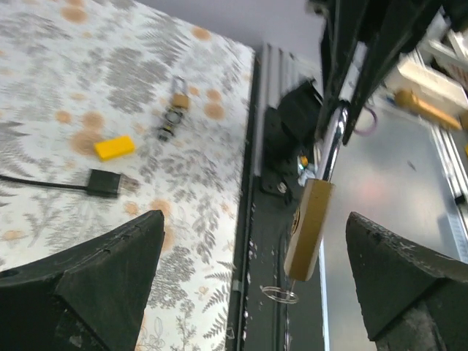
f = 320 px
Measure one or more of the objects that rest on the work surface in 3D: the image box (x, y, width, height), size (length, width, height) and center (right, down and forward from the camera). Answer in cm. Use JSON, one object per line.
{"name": "small combination padlock", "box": [159, 76, 30, 65], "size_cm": [14.6, 3.7, 2.1], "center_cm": [-9.6, -12.1, 54.6]}

